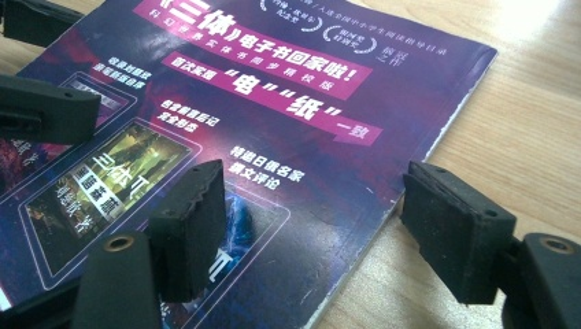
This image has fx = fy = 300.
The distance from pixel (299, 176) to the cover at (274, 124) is three centimetres.
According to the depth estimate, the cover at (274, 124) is twelve centimetres from the camera.
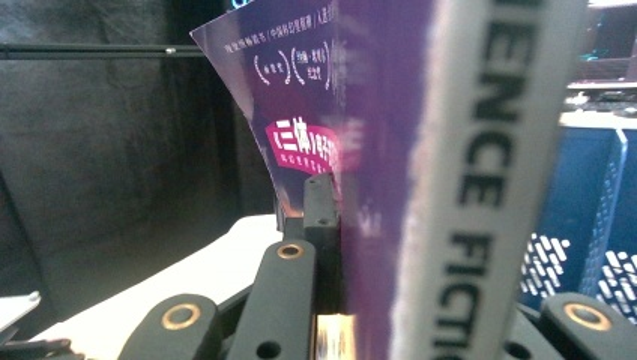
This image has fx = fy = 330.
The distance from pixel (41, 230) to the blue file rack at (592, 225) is one hundred thirty-seven centimetres.
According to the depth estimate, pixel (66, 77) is one hundred two centimetres from the camera.
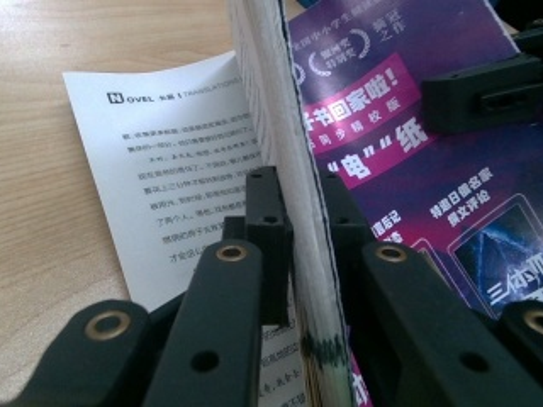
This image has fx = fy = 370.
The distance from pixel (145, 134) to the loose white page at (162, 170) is two centimetres.
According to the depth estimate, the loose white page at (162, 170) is fifteen centimetres from the camera.
